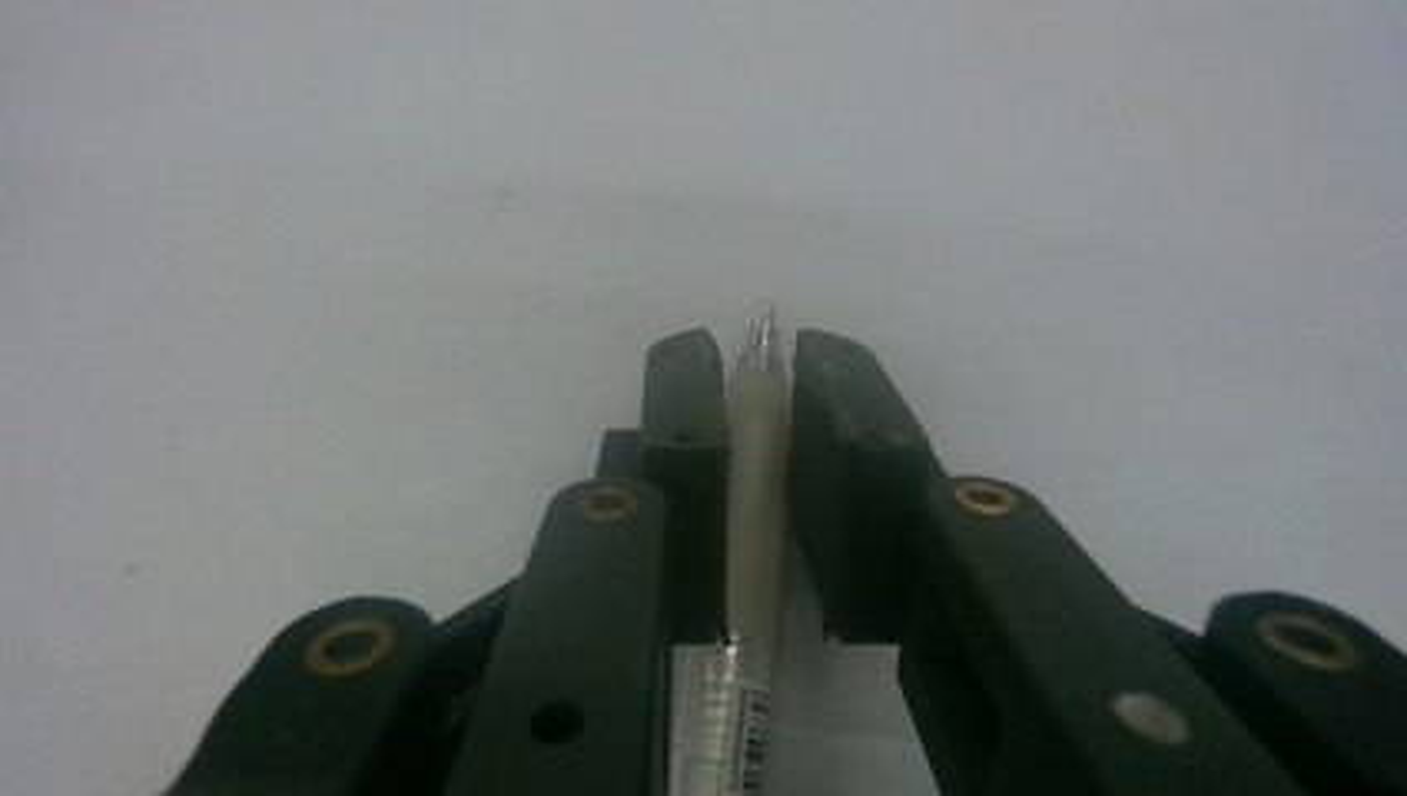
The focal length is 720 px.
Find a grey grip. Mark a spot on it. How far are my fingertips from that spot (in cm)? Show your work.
Where the fingertips would meet: pixel (759, 453), depth ~ 11.2 cm
Grey grip: pixel (754, 482), depth ~ 9.5 cm
Forward = object depth - fingertip depth = 9.5 - 11.2 = -1.7 cm
Right of the fingertips ~ -0.2 cm
Down from the fingertips ~ 0.3 cm
Distance = sqrt(forward**2 + right**2 + down**2) = sqrt((-1.7)**2 + (-0.2)**2 + 0.3**2) = 1.7 cm
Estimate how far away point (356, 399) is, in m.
0.114
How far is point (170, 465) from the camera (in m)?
0.108
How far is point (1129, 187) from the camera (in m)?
0.139
